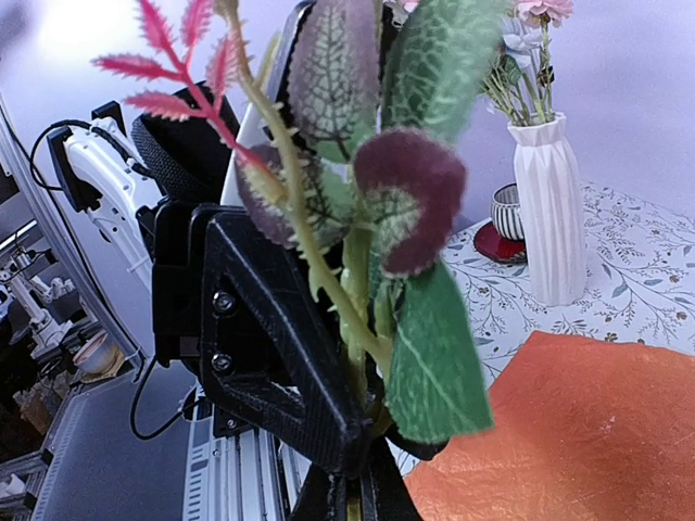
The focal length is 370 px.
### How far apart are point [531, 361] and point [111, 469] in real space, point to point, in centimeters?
62.8 cm

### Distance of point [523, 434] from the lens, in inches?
12.0 in

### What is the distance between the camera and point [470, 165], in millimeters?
728 mm

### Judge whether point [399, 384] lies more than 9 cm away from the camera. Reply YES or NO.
NO

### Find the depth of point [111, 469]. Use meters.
0.437 m

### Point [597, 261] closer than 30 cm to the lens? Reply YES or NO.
NO

